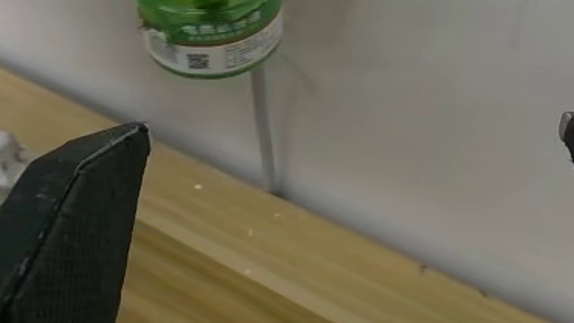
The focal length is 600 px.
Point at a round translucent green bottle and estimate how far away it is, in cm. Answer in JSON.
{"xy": [210, 29], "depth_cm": 17.6}
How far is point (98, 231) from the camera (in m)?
0.08
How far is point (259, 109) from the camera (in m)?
0.35
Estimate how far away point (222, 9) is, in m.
0.17
